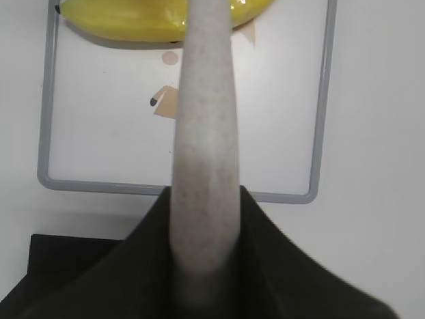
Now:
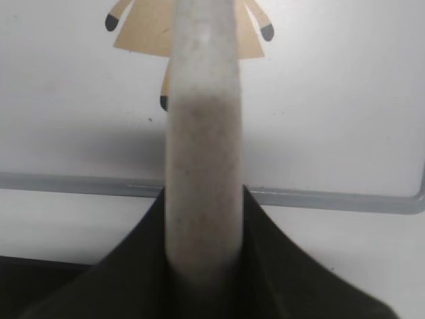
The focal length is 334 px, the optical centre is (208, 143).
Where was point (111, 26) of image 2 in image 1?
[153, 103]
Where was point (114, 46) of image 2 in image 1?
[154, 113]
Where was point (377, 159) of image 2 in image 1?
[286, 174]
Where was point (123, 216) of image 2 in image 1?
[149, 208]
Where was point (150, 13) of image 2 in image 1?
[174, 98]
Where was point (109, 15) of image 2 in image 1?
[152, 98]
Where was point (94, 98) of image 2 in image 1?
[140, 140]
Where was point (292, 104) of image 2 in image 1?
[244, 145]
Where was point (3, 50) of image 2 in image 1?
[91, 113]
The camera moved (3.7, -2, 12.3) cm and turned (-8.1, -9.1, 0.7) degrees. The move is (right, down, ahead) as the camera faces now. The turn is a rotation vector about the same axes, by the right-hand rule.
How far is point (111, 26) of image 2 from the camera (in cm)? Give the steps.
In image 1: (153, 103)
Lens distortion: small
With the camera's turn undone = (153, 103) rotated by (8.1, 9.1, -0.7) degrees = (205, 55)
Parallax in x = 205 - 111 = 94 px
Pixels from centre = 205 - 208 = -3 px
Depth = (focal length * move right - pixels from centre * move ahead) / parallax = (334 * 3.7 - (-3) * 12.3) / 94 = (1235.8 - (-36.9)) / 94 = 1272.7 / 94 = 13.5 cm
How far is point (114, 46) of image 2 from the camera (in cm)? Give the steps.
In image 1: (154, 113)
Lens distortion: small
With the camera's turn undone = (154, 113) rotated by (8.1, 9.1, -0.7) degrees = (206, 65)
Parallax in x = 206 - 114 = 92 px
Pixels from centre = 206 - 208 = -2 px
Depth = (focal length * move right - pixels from centre * move ahead) / parallax = (334 * 3.7 - (-2) * 12.3) / 92 = (1235.8 - (-24.6)) / 92 = 1260.4 / 92 = 13.7 cm
